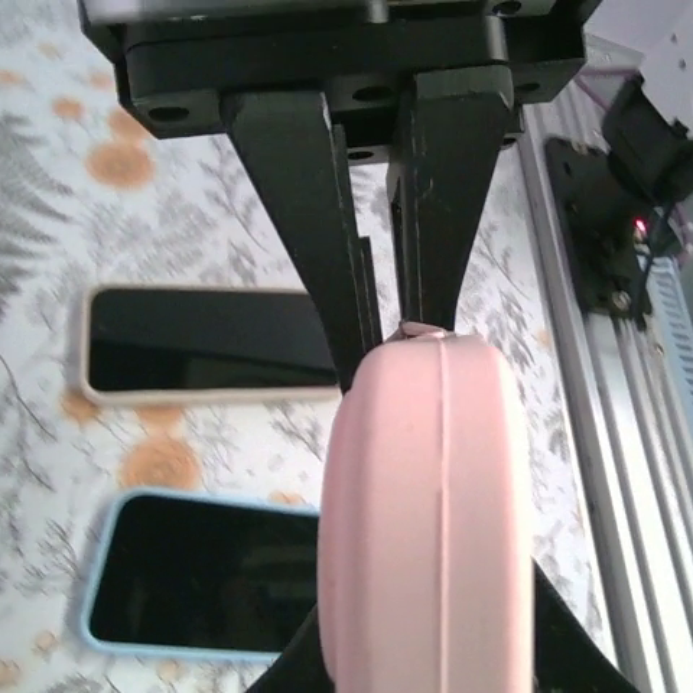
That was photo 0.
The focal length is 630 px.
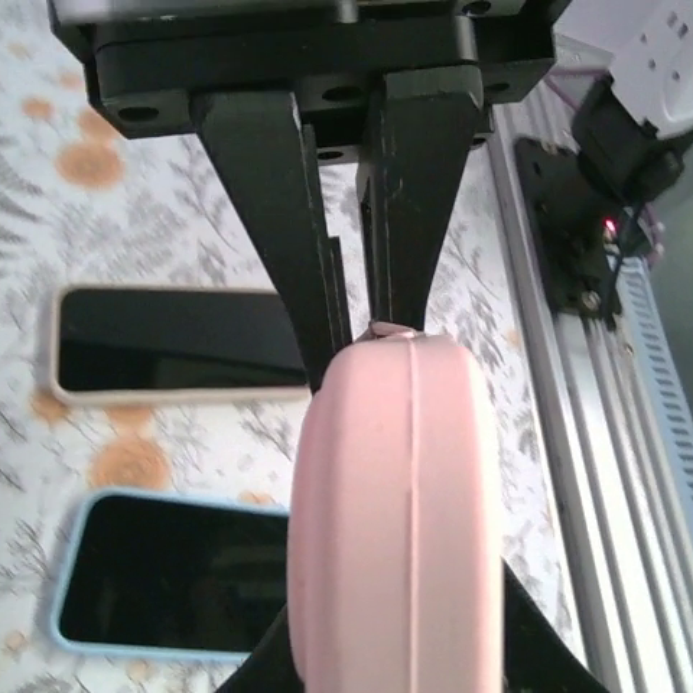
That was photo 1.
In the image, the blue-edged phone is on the left.
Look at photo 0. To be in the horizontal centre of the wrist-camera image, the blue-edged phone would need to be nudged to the right.
